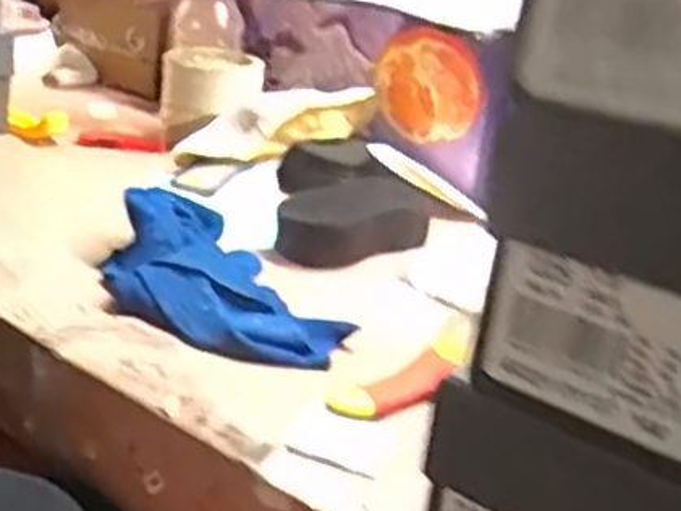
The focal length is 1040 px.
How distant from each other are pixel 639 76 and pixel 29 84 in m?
0.950

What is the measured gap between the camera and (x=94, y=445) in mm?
519

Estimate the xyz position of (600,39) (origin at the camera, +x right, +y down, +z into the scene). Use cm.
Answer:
(6.7, -5.6, 28.2)

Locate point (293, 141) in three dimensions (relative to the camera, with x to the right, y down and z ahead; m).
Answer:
(-0.039, -0.092, 0.850)

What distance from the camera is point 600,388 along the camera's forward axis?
318 mm

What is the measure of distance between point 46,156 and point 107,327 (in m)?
0.370

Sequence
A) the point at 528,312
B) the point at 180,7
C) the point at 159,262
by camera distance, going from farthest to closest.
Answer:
the point at 180,7 > the point at 159,262 > the point at 528,312

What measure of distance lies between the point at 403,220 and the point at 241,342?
19.8 cm

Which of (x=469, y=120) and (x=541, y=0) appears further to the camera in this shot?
(x=469, y=120)

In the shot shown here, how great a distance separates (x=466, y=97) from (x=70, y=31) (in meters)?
0.513

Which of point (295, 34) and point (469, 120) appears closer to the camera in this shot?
point (469, 120)

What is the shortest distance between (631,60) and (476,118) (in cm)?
56.2

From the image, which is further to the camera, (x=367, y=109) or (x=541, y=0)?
(x=367, y=109)

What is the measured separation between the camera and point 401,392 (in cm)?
51.0

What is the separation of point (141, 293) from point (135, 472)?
4.46 inches

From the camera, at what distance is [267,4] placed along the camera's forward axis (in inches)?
36.58

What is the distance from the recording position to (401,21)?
2.796 feet

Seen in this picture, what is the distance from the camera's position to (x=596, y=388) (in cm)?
31.9

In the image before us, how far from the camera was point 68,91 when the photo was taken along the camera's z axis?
42.90 inches

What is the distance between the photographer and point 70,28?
3.729ft

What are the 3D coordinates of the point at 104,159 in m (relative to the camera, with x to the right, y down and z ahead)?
(-0.202, -0.083, 0.878)

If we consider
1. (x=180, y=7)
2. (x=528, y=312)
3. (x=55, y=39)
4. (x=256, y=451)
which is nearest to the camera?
(x=528, y=312)

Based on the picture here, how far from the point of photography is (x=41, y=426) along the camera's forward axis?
55.3cm
